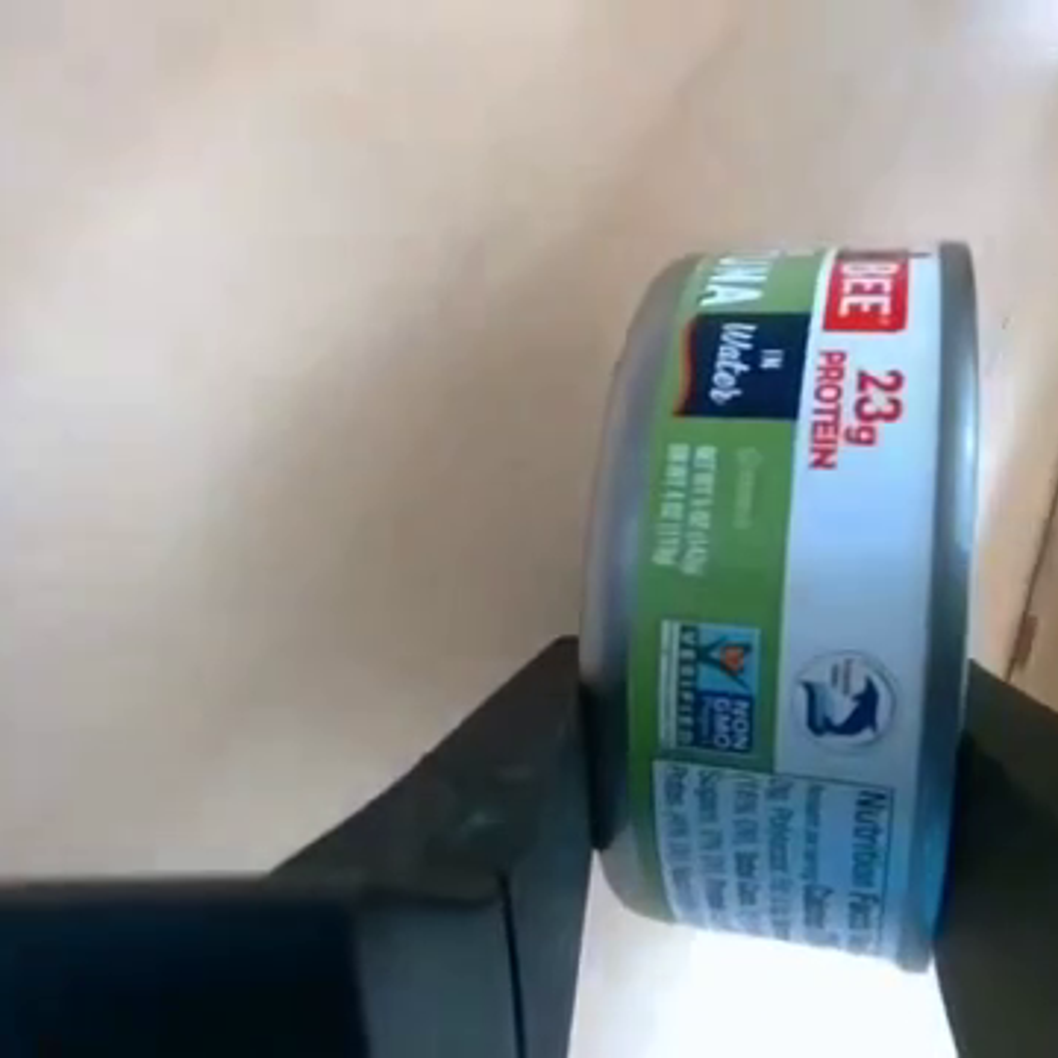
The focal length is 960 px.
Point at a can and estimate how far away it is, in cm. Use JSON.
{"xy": [780, 533], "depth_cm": 8.3}
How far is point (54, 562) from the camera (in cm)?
9.8
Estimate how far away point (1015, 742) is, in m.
0.076
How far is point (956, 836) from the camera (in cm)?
7.9
